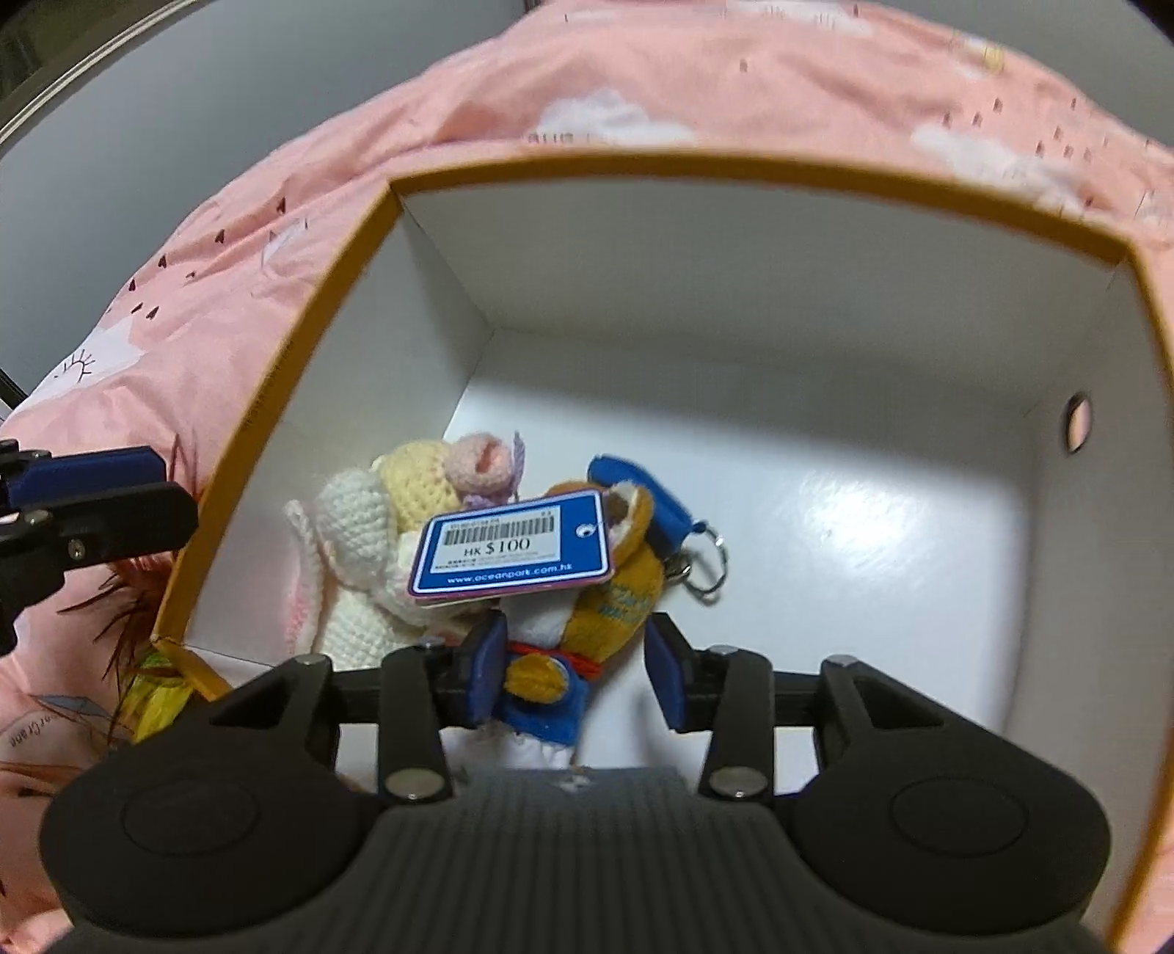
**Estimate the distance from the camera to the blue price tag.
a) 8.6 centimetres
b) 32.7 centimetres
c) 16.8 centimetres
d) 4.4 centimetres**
c)

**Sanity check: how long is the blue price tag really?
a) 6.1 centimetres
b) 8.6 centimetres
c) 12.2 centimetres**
a)

